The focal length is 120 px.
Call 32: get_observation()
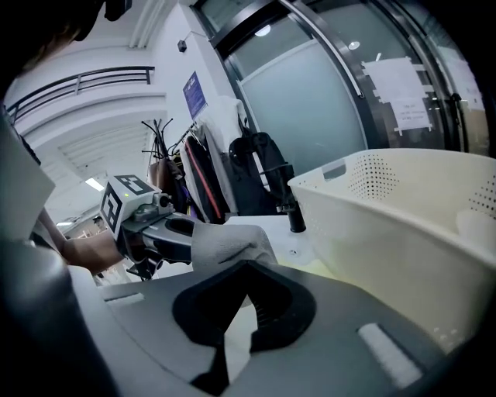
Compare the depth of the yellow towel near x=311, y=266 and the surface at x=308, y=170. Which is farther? The surface at x=308, y=170
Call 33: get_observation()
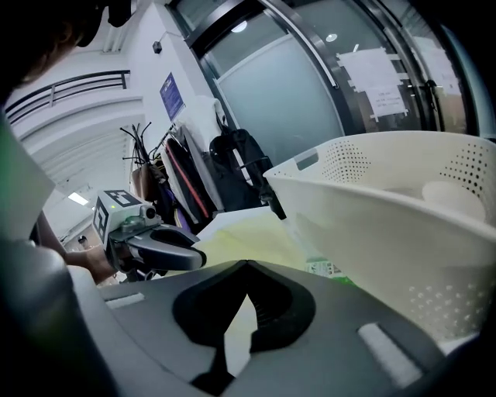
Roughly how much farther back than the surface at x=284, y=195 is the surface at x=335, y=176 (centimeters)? 8.0 cm
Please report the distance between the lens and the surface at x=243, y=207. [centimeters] 58.7 cm
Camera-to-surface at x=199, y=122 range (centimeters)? 68.5 cm
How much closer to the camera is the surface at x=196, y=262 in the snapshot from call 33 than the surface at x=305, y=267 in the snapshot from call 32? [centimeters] 11.7 cm
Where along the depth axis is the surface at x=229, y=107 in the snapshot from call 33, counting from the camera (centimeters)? 100.9 cm
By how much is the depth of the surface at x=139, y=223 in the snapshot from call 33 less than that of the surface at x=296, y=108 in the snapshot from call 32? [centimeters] 67.1 cm
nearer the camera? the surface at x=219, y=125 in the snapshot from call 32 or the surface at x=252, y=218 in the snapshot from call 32 The surface at x=252, y=218 in the snapshot from call 32
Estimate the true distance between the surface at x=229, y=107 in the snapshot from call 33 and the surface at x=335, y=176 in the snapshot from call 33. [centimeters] 123.3 cm
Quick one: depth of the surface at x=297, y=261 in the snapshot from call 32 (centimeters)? 26.9 cm
